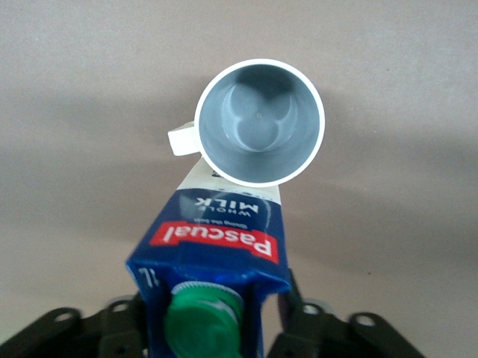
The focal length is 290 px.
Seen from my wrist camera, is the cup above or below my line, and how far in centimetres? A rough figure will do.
up: 10 cm
